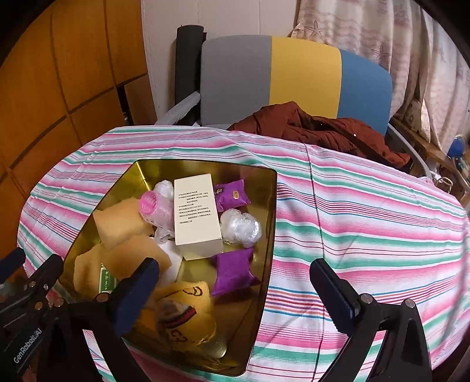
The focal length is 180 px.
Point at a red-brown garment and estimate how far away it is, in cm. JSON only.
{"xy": [317, 130], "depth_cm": 53.6}
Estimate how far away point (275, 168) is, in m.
0.350
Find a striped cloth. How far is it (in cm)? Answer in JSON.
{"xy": [367, 222], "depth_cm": 26.1}
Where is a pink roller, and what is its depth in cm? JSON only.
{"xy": [154, 207], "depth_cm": 20.0}
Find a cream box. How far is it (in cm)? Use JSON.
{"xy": [197, 218], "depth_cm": 19.8}
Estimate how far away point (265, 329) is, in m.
0.168
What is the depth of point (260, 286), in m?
0.203
